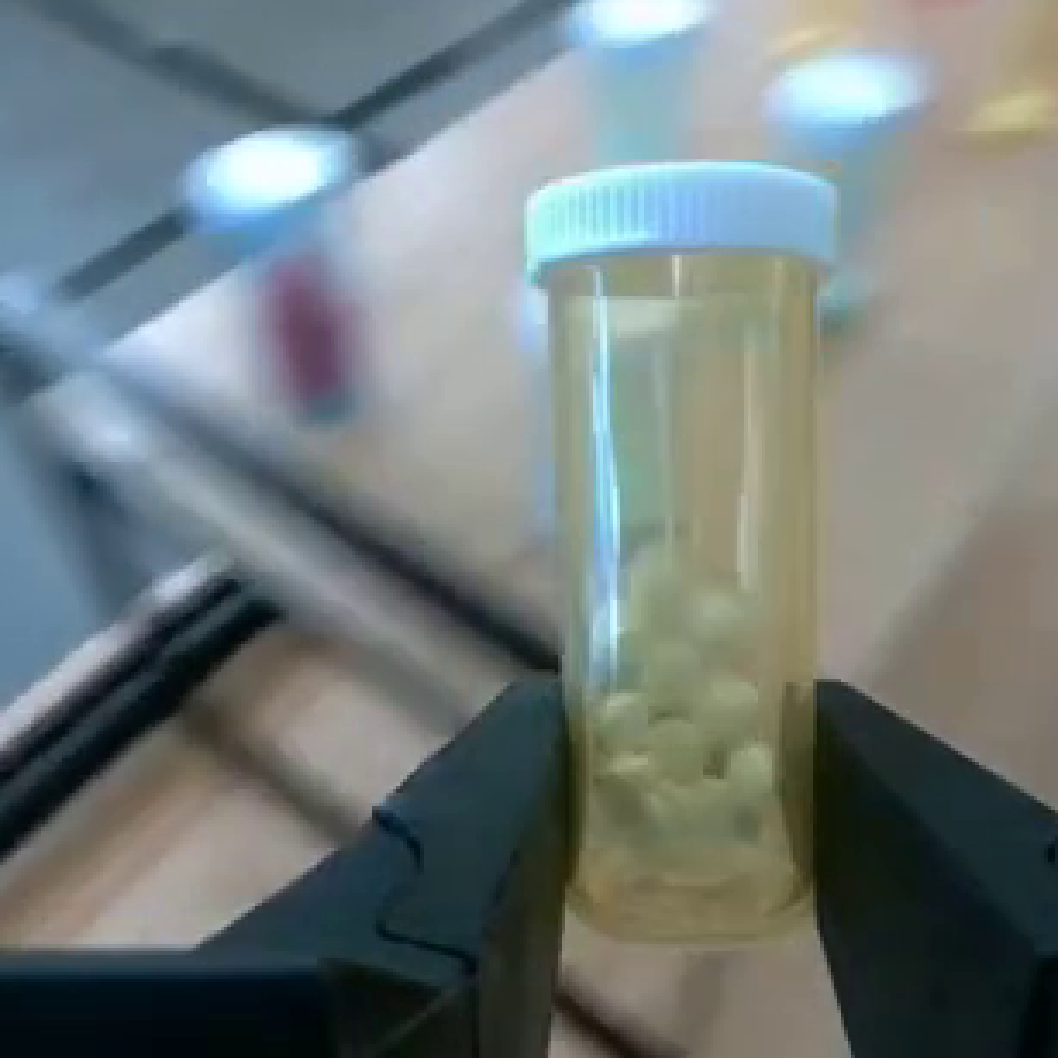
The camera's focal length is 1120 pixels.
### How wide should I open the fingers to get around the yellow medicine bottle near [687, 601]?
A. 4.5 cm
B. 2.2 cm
B. 2.2 cm

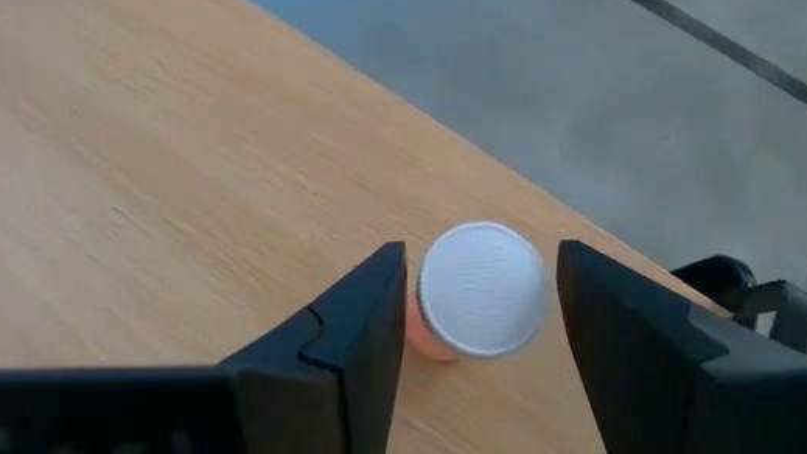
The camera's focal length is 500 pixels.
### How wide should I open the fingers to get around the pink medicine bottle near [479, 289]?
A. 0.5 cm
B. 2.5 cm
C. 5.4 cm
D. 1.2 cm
B. 2.5 cm

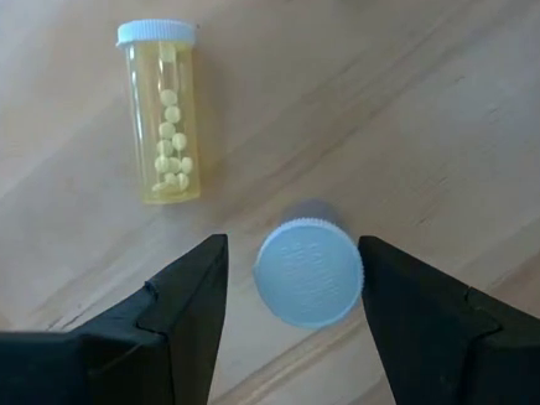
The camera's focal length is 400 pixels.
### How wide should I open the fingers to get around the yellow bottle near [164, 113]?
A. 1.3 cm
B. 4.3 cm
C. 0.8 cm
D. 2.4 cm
D. 2.4 cm

